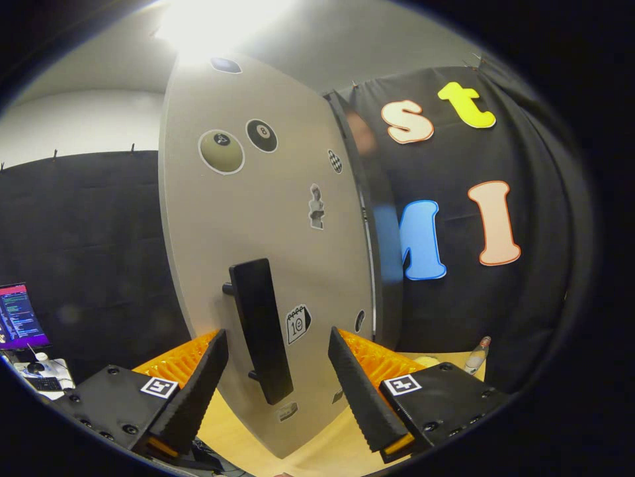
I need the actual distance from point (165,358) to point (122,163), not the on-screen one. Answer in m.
1.349
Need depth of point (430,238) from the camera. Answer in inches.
26.6
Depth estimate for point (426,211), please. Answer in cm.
67.6
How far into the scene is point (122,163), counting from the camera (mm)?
781
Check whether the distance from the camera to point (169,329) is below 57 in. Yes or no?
yes
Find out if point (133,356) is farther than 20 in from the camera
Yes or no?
yes
